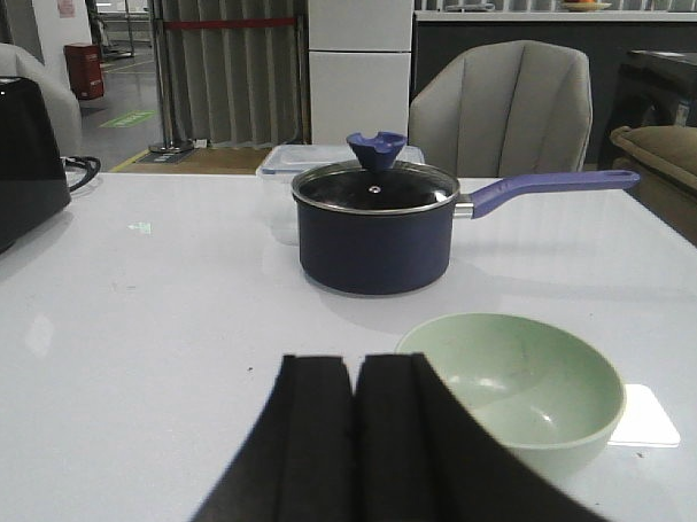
**Question:** What's the range from the camera to the pale green bowl @ column 519, row 386?
**Answer:** about 40.6 cm

**Question:** Let me check the distance from the surface at column 374, row 261 to the pale green bowl @ column 519, row 386.
**Answer:** about 18.1 cm

**Question:** Would you say the surface at column 454, row 121 sits under 300 cm away from the camera? Return a boolean.
**Answer:** true

